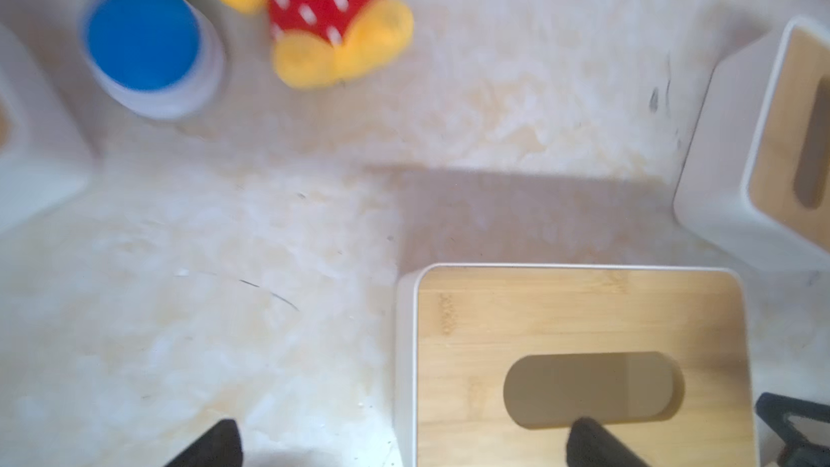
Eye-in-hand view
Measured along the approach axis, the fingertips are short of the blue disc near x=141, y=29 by 20.8cm.
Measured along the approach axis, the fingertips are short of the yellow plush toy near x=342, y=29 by 20.6cm.
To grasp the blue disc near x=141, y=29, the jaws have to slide left.
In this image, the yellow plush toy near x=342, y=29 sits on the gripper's left.
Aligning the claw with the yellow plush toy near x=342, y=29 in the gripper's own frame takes 4.1cm left and 10.8cm up.
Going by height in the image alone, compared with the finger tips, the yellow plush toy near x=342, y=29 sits higher.
